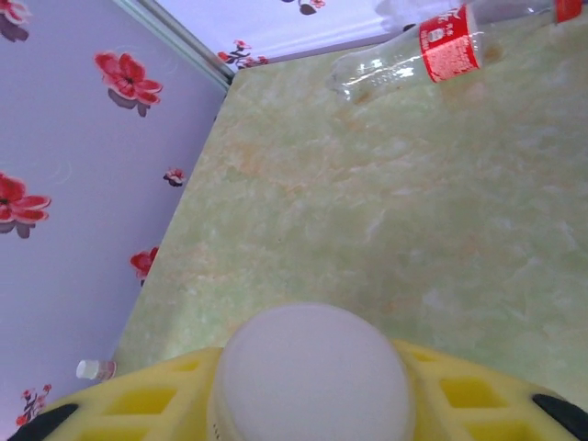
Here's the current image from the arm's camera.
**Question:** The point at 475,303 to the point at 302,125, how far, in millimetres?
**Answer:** 330 millimetres

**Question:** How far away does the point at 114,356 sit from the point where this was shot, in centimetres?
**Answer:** 59.7 centimetres

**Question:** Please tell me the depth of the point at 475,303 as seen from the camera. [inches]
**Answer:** 11.8 inches

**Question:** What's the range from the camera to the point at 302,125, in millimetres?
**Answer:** 513 millimetres

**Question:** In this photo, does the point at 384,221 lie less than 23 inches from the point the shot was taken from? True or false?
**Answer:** true

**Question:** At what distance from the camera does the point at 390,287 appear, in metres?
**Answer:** 0.349 metres

